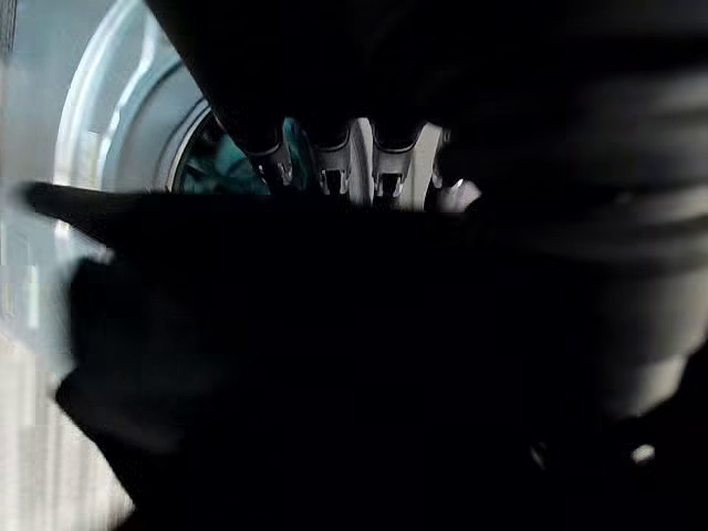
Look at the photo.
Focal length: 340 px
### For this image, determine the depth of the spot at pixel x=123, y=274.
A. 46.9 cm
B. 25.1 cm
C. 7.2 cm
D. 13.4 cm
D

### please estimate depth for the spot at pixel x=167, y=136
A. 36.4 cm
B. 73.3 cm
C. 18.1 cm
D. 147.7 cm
A

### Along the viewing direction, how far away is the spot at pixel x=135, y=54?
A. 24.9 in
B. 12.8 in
B

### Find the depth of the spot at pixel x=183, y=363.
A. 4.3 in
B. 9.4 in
A

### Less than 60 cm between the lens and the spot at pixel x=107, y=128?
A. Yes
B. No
A

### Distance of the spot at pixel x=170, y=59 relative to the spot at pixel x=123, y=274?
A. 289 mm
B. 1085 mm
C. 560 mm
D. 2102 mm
A

